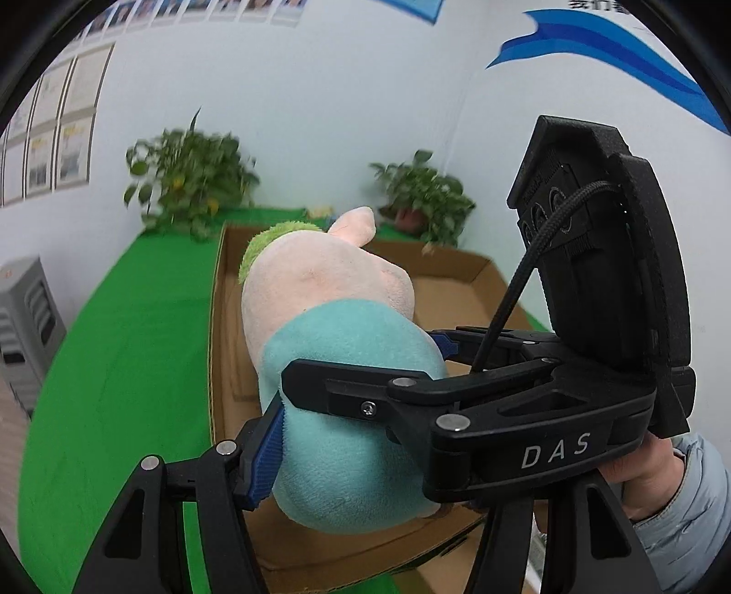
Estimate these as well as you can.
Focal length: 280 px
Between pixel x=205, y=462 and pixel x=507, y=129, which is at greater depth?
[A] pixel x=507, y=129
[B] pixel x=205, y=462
A
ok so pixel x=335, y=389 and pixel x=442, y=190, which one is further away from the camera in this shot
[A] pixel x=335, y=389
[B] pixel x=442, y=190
B
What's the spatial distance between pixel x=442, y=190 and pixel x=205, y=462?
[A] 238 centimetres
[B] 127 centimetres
B
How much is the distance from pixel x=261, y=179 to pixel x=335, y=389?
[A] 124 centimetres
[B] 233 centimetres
A
